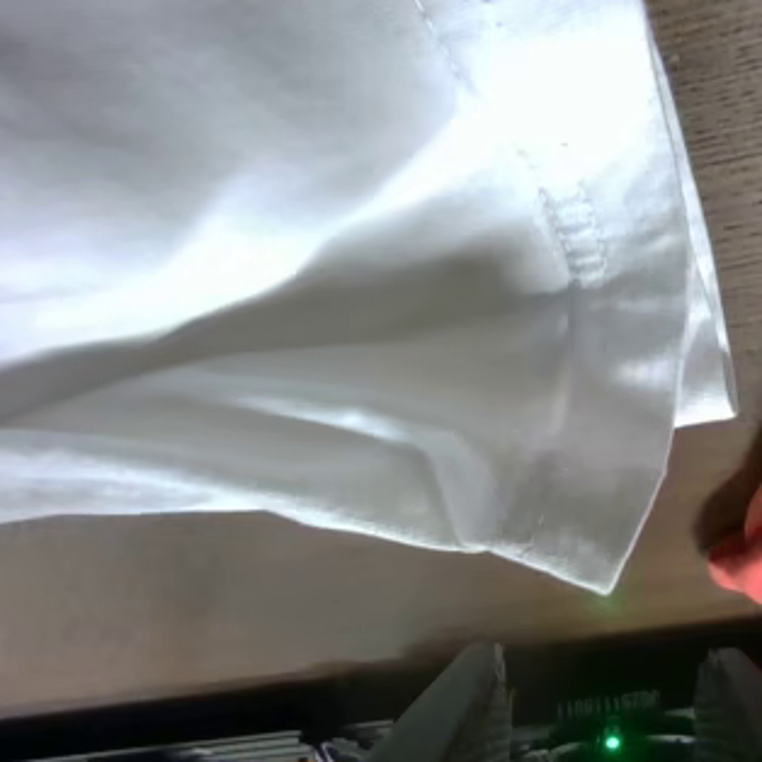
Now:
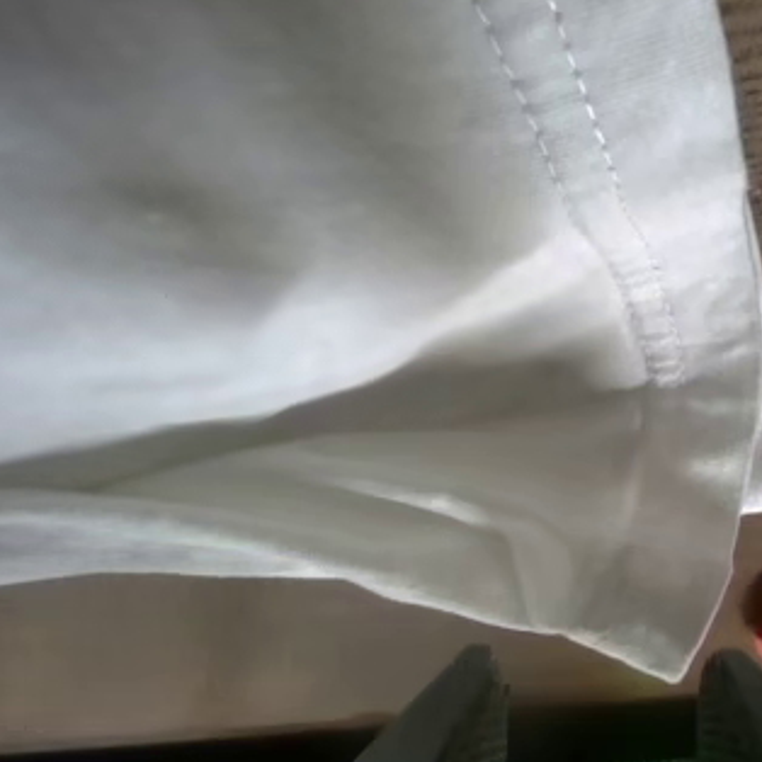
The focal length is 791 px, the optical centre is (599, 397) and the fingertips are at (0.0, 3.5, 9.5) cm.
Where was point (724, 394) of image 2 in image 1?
[650, 291]
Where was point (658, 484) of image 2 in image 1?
[587, 392]
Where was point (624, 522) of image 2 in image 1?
[551, 433]
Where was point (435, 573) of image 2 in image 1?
[353, 495]
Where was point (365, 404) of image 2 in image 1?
[268, 316]
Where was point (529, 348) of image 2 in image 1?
[438, 246]
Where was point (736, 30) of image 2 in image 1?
out of view
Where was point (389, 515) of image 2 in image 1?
[302, 436]
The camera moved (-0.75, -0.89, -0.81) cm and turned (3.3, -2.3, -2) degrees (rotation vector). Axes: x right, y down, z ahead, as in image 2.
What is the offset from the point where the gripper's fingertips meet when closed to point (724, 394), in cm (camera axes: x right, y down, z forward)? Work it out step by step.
Match in image 1: (650, 291)
Lens distortion: small
Without the rotation = (650, 291) rotated by (-3.3, 2.3, 2) degrees = (684, 339)
Shift in y = 339 - 394 = -55 px
Pixels from centre = 339 - 397 = -58 px
Depth = (focal length × move down - pixels from centre × move ahead) / shift = (791 × (-0.89) - (-58) × (-0.81)) / (-55) = (-703.99 - 46.98) / (-55) = -750.97 / (-55) = 13.7 cm
Right of the camera = (x - centre x) × depth / focal length = (724 - 599) × 13.7 / 791 = 2.2 cm
Down from the camera = (y - centre y) × depth / focal length = (394 - 397) × 13.7 / 791 = -0.1 cm
Offset = (right, down, depth) - fingertips = (2.2, -0.1, 13.7) - (0.0, 3.5, 9.5) = (2.2, -3.6, 4.2) cm
Would the fingertips close on that exact spot? no
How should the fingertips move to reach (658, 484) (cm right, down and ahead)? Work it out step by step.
Match in image 1: (587, 392)
Lens distortion: small
Without the rotation = (587, 392) rotated by (-3.3, 2.3, 2) degrees = (618, 438)
Shift in y = 438 - 484 = -46 px
Pixels from centre = 438 - 397 = 41 px
Depth = (focal length × move down - pixels from centre × move ahead) / shift = (791 × (-0.89) - 41 × (-0.81)) / (-46) = (-703.99 - (-33.21)) / (-46) = -670.78 / (-46) = 14.6 cm
Right of the camera = (x - centre x) × depth / focal length = (658 - 599) × 14.6 / 791 = 1.1 cm
Down from the camera = (y - centre y) × depth / focal length = (484 - 397) × 14.6 / 791 = 1.6 cm
Offset = (right, down, depth) - fingertips = (1.1, 1.6, 14.6) - (0.0, 3.5, 9.5) = (1.1, -1.9, 5.1) cm
Would the fingertips close on that exact spot? no
